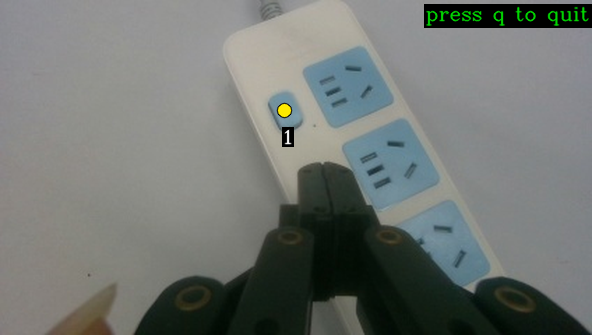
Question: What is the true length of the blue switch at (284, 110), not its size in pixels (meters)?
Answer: I'd say 0.019 metres.

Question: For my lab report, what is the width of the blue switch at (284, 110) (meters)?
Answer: That'd be about 0.012 metres.

